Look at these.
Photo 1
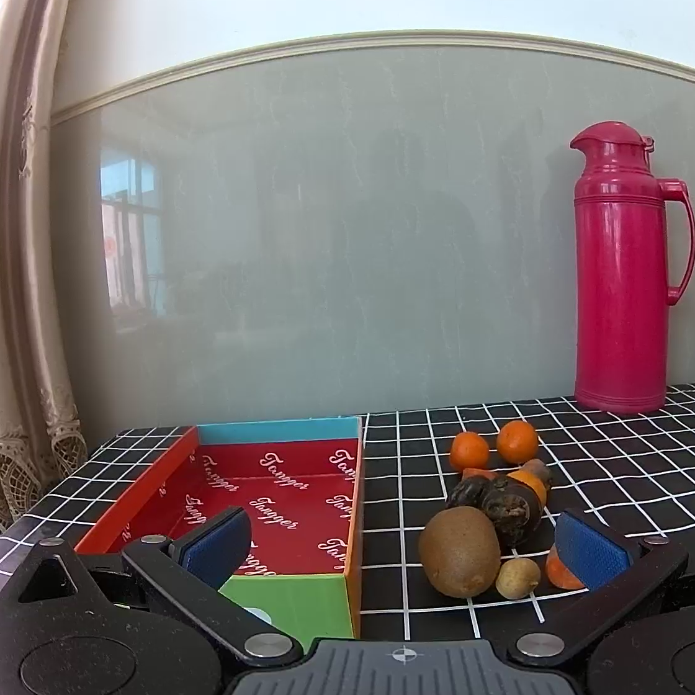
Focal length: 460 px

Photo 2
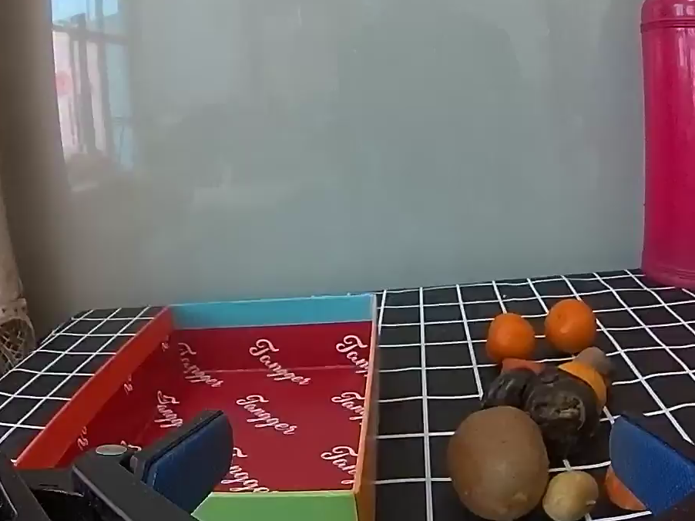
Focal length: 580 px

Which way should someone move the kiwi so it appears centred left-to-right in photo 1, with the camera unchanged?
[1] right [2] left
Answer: [2]
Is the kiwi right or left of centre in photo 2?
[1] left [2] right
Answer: [2]
